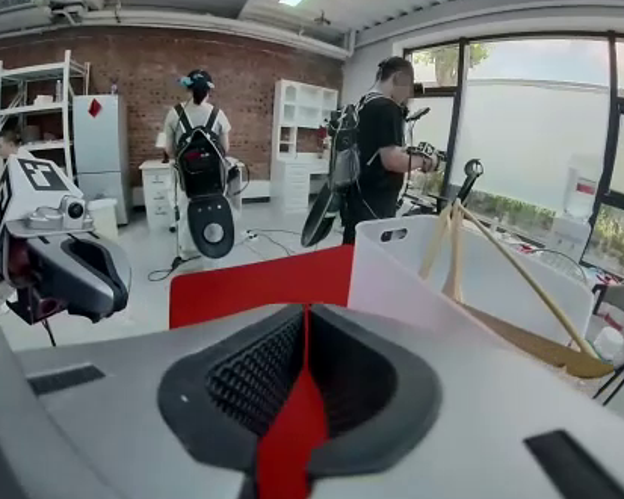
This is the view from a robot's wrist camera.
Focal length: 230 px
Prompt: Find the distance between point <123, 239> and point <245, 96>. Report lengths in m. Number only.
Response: 2.59

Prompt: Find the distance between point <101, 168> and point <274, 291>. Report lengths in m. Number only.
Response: 2.86

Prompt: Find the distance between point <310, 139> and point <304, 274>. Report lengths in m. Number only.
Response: 3.58

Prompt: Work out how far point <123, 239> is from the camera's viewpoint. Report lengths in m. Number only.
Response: 2.11

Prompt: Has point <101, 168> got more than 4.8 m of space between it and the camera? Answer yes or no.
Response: no

